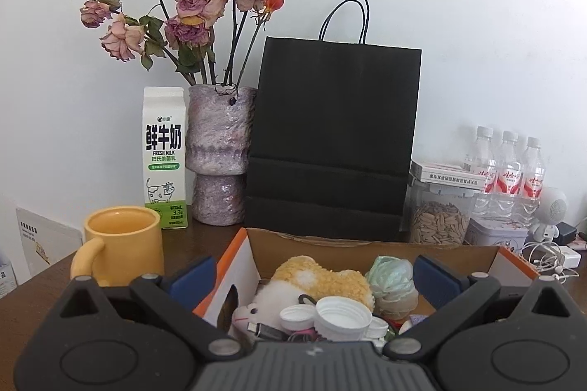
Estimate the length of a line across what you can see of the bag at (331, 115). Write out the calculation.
True span ≈ 24.9 cm
Endpoints: (255, 107), (414, 124)
Span in the image = √((414 - 255)² + (124 - 107)²) = 160 px
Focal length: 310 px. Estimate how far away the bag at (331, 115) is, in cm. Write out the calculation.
Distance from the camera = focal length · true span / span in the image = 310 · 24.9 / 160 = 48.2 cm
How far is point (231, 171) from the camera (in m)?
0.492
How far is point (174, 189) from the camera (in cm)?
46.5
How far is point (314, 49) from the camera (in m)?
0.458
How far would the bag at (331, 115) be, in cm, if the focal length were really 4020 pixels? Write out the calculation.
Distance from the camera = focal length · true span / span in the image = 4020 · 24.9 / 160 = 625.6 cm
